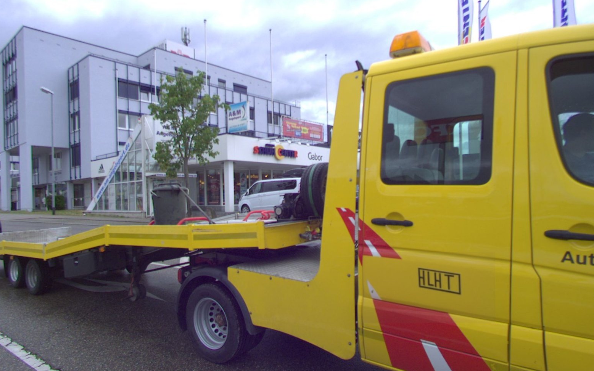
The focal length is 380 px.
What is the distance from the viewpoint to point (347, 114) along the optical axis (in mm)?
2615

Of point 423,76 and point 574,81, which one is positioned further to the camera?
point 423,76

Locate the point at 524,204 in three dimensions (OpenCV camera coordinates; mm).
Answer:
(1117, 94, 1982)

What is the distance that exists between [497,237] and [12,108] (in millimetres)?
46186

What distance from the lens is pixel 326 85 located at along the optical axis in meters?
2.71

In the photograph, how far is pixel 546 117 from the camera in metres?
1.98

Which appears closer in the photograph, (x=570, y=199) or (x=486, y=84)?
(x=570, y=199)

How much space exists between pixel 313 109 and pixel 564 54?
52.5 inches

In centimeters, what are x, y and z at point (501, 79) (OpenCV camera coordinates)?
(106, -54, 210)

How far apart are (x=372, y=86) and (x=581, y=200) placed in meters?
1.25

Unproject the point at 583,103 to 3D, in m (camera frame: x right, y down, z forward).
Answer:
(1.30, -0.36, 1.87)

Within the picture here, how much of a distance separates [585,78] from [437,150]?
0.73 meters

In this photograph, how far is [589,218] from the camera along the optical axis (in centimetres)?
185

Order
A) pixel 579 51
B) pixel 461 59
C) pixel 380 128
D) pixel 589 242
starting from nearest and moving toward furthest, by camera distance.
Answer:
pixel 589 242, pixel 579 51, pixel 461 59, pixel 380 128

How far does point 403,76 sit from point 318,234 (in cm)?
184

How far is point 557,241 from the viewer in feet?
6.22

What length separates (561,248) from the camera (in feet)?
6.26

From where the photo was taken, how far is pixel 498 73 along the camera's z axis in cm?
213

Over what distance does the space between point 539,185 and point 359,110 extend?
1.07 m

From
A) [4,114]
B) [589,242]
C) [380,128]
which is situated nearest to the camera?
[589,242]

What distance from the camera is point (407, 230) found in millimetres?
2286

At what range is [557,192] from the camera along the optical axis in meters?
1.92
